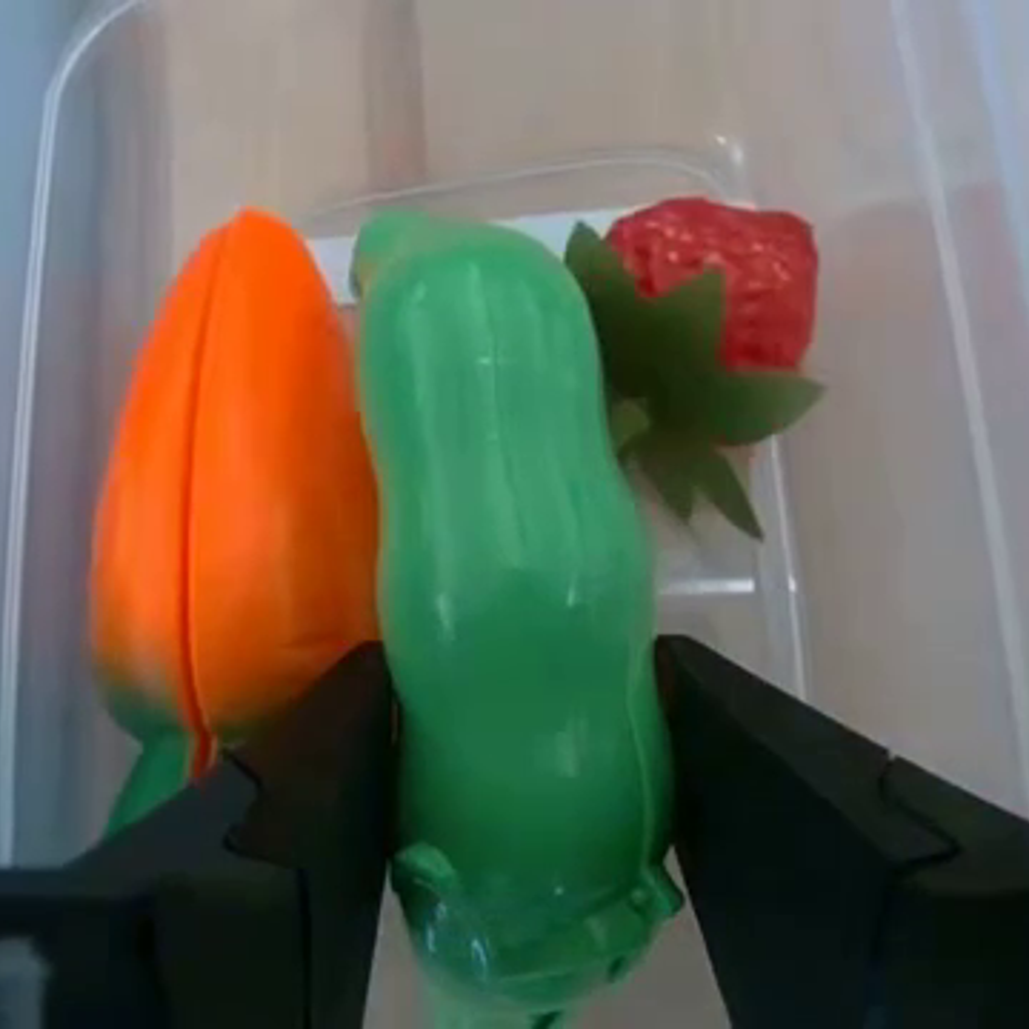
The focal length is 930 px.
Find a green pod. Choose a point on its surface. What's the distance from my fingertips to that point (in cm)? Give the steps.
Where the fingertips would meet: at (523, 674), depth ≈ 10.9 cm
Green pod: at (538, 898), depth ≈ 8.3 cm
Ahead = object depth − fingertip depth = 8.3 − 10.9 = -2.6 cm
Right of the fingertips ≈ -0.1 cm
Down from the fingertips ≈ 1.6 cm
Total distance = √(ahead² + right² + down²) = √((-2.6)² + (-0.1)² + 1.6²) = 3.1 cm
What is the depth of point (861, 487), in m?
0.123
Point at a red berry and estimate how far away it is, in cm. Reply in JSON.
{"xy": [687, 238], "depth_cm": 10.4}
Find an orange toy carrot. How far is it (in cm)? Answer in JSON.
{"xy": [235, 533], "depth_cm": 9.8}
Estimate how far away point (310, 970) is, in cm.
6.3
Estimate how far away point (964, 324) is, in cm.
12.4
